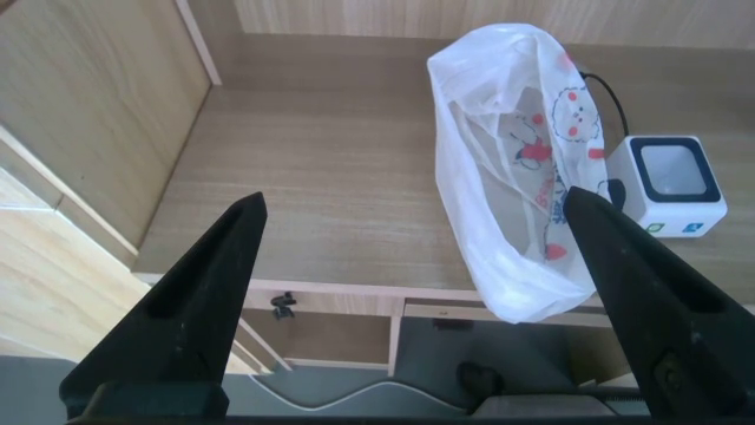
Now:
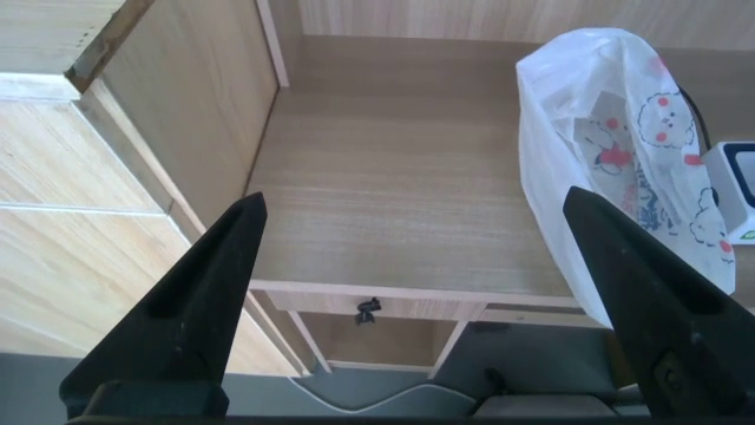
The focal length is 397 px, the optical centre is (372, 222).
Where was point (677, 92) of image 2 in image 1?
[584, 87]
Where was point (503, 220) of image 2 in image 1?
[417, 214]
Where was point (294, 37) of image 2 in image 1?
[228, 35]
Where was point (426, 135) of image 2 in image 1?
[352, 131]
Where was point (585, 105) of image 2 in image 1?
[509, 101]
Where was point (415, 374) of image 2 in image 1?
[375, 372]
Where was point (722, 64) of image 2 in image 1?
[654, 61]
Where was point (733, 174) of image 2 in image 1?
[636, 167]
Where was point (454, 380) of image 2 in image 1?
[414, 377]
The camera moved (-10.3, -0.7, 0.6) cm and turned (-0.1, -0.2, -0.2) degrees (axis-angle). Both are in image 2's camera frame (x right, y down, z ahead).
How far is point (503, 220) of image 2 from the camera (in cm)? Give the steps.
Match in image 1: (417, 214)
Lens distortion: small
Corrected for the turn = (417, 214) rotated by (0.1, 0.2, 0.2) degrees = (418, 213)
Shift in x = 418 - 503 = -85 px
Pixels from centre = 418 - 372 = 46 px
Depth = (focal length * move right - pixels from centre * move ahead) / shift = (397 * (-10.3) - 46 * 0.6) / (-85) = (-4089.1 - 27.6) / (-85) = -4116.7 / (-85) = 48.4 cm
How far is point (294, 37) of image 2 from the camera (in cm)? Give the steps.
Match in image 1: (228, 35)
Lens distortion: small
Corrected for the turn = (228, 35) rotated by (0.1, 0.2, 0.2) degrees = (230, 34)
Shift in x = 230 - 294 = -64 px
Pixels from centre = 230 - 372 = -142 px
Depth = (focal length * move right - pixels from centre * move ahead) / shift = (397 * (-10.3) - (-142) * 0.6) / (-64) = (-4089.1 - (-85.2)) / (-64) = -4003.9 / (-64) = 62.6 cm
